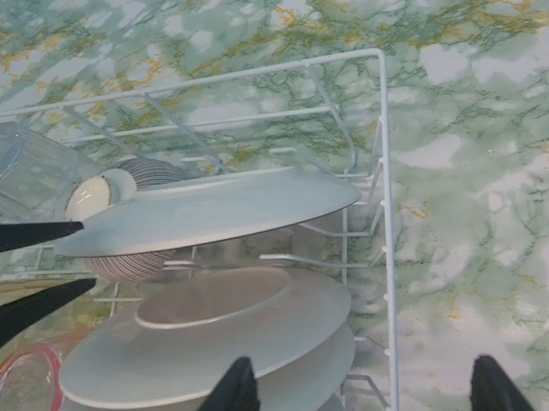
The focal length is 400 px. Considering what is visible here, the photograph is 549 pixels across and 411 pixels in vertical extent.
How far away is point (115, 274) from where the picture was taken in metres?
0.405

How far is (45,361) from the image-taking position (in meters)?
0.322

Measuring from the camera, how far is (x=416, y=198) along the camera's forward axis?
0.328 metres

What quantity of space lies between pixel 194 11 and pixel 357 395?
44.6 cm

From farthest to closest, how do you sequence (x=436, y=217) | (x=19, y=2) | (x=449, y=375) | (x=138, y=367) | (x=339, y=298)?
(x=19, y=2), (x=436, y=217), (x=449, y=375), (x=339, y=298), (x=138, y=367)

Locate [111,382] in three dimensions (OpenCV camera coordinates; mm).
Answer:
(-76, 79, 231)

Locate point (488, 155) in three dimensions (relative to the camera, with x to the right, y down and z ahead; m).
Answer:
(0.182, -0.039, 0.303)

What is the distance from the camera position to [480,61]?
0.321 meters

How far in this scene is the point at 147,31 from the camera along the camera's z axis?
0.537 meters

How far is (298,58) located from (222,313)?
268 mm

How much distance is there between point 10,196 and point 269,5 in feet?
1.016

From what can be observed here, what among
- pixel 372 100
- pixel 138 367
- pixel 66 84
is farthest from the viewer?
pixel 66 84

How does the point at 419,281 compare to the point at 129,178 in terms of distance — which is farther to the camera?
the point at 129,178

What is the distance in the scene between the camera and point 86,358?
0.859 ft

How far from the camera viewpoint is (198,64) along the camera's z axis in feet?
1.589

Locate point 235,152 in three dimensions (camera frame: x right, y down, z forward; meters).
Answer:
(-0.035, -0.055, 0.432)

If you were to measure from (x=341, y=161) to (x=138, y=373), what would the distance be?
0.224m

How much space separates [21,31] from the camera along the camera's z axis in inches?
26.02

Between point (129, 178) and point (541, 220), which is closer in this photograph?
point (541, 220)

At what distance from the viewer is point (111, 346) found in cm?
26.0

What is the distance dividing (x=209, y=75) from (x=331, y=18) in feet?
0.508

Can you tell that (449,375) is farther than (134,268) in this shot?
No

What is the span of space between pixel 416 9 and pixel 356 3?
6.9 centimetres
